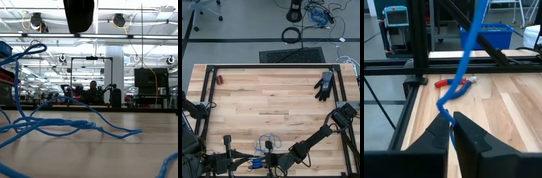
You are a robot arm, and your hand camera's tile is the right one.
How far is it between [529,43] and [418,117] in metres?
1.501

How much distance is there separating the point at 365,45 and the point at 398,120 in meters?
3.396

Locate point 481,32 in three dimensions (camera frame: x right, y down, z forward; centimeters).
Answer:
(29.1, -58.9, 170.3)

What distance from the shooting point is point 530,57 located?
0.487m

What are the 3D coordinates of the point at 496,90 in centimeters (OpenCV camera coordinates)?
(9.6, 0.3, 37.2)

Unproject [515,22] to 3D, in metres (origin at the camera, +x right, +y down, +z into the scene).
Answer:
(1.627, -1.732, 4.342)

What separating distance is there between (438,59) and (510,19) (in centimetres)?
457.6

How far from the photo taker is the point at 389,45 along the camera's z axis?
227.8 centimetres

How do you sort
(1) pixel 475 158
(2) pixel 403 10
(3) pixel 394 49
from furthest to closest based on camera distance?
(3) pixel 394 49
(2) pixel 403 10
(1) pixel 475 158

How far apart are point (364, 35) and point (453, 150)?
13.514ft

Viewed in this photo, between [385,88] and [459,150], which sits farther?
[385,88]

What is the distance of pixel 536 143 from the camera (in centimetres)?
24.9

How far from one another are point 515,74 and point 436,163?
43.5 cm

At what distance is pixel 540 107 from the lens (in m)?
0.319

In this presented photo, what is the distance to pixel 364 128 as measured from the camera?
1.237 m

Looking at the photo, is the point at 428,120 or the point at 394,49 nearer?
the point at 428,120

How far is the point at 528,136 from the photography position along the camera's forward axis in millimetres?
260

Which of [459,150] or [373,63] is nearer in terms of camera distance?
[459,150]

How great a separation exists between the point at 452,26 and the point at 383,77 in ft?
5.332

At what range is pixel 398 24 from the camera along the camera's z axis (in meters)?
1.953

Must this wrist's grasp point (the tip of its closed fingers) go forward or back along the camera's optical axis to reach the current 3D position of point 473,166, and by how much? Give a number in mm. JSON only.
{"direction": "back", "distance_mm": 43}

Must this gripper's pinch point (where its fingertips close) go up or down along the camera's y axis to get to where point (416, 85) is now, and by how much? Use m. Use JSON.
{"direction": "up", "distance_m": 0.028}

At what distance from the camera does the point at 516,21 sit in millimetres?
4358

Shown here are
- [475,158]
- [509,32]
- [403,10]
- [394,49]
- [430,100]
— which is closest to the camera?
[475,158]

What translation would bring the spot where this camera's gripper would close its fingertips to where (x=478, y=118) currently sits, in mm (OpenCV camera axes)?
(46, 33, 184)

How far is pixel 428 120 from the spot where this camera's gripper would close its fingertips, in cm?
18.4

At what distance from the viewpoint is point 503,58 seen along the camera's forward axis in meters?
0.424
